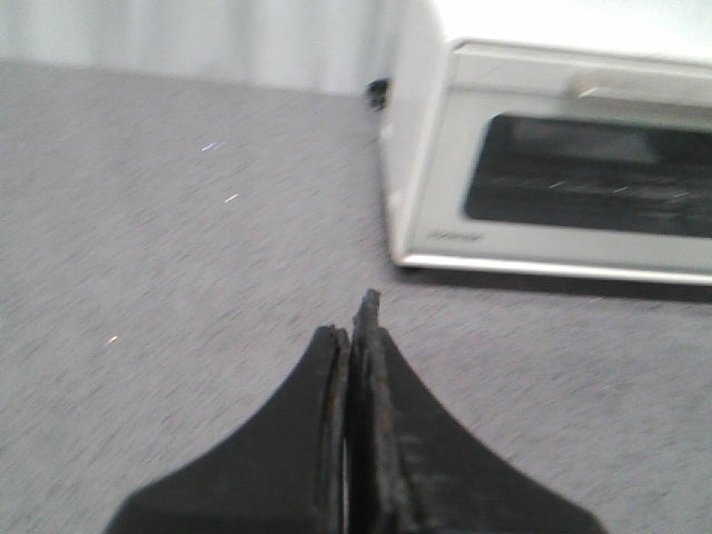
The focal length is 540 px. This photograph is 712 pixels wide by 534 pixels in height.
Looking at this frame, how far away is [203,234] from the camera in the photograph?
0.475m

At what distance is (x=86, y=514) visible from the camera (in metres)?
0.281

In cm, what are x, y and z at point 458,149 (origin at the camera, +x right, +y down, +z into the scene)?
(6.9, -6.3, 37.0)

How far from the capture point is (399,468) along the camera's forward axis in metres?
0.068

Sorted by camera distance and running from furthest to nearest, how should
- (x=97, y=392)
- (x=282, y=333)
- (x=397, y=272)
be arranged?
(x=397, y=272) > (x=282, y=333) > (x=97, y=392)

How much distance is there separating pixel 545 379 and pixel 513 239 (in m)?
0.105

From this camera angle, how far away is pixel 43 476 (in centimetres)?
29.4

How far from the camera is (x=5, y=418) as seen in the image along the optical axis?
31.8 cm

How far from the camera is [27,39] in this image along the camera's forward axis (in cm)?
69.3

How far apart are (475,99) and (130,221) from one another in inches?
12.23

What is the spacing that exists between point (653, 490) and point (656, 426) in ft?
0.161

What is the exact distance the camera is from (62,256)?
0.432 m

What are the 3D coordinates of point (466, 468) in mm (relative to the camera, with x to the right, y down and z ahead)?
(14, 28, 68)

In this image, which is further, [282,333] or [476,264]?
[476,264]

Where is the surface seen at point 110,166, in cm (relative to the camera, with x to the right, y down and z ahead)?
(-24.3, -7.5, 54.3)

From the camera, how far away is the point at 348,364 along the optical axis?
0.119 metres

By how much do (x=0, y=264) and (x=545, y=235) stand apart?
0.416 m

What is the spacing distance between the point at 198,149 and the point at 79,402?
0.323 meters

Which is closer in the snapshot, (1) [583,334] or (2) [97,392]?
(2) [97,392]

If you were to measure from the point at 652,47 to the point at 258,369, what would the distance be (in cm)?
32.1

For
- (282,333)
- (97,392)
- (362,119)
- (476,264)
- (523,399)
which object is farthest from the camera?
(362,119)

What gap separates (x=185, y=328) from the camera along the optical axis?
0.387 meters

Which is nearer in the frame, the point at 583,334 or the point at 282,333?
the point at 282,333
